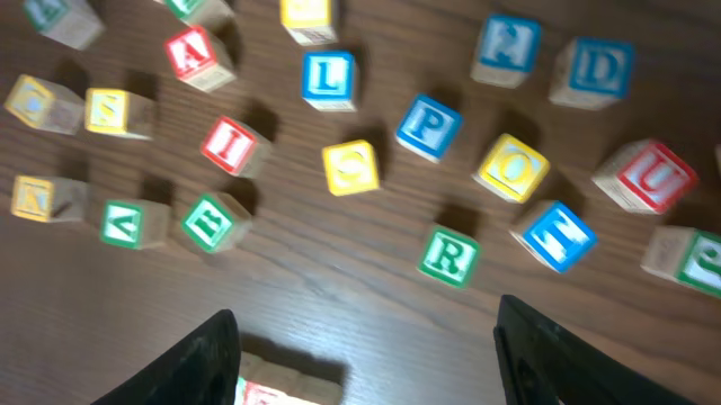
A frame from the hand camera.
> Scanning this photo from top to bottom, which do you reach first, the yellowish cube at x=349, y=158 or the green-lettered cube at x=452, y=253?
the yellowish cube
> Looking from the camera, on which side of the light-wood cube at x=49, y=197 would you fail to find the green-lettered cube at x=452, y=253, left or right?
left
> Suppose the green-lettered cube at x=452, y=253 gets towed away from the light-wood cube at x=49, y=197. Which side of the green-lettered cube at x=452, y=253 is at the front, left or right?
right
